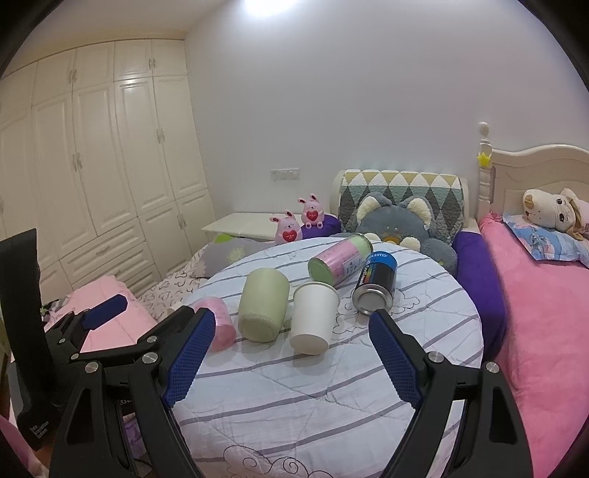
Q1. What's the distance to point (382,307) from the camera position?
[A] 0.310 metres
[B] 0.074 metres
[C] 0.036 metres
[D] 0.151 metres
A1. A

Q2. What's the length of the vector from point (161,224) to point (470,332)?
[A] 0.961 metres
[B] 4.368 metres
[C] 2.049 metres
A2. C

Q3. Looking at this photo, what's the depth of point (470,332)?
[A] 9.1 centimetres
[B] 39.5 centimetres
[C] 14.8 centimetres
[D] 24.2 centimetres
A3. D

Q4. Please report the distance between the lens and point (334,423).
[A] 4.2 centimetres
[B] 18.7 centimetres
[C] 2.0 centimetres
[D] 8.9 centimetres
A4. B

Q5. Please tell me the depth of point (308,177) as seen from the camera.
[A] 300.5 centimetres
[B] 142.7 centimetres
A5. B

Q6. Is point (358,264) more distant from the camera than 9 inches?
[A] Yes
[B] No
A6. A

